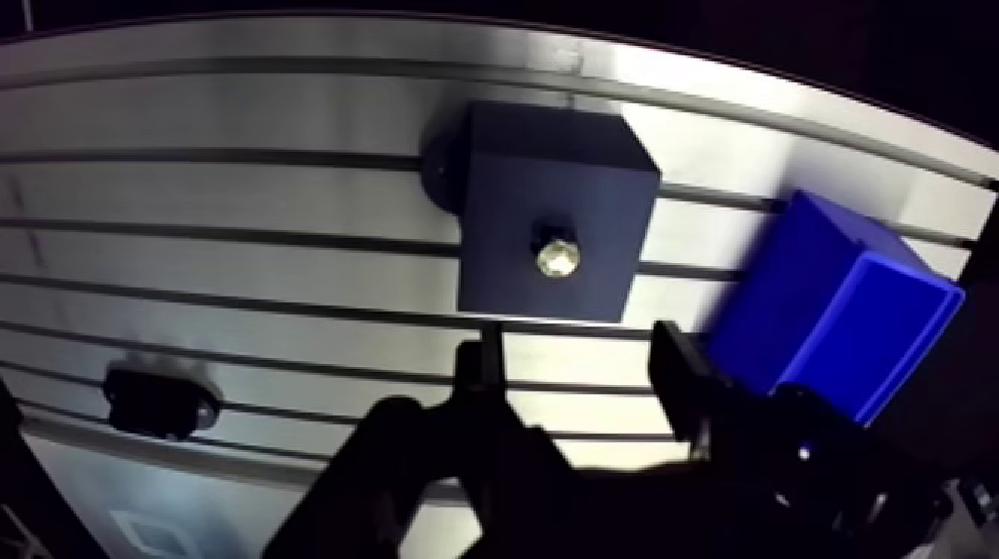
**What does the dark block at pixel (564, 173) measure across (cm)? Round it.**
7

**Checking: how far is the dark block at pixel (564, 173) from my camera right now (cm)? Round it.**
21

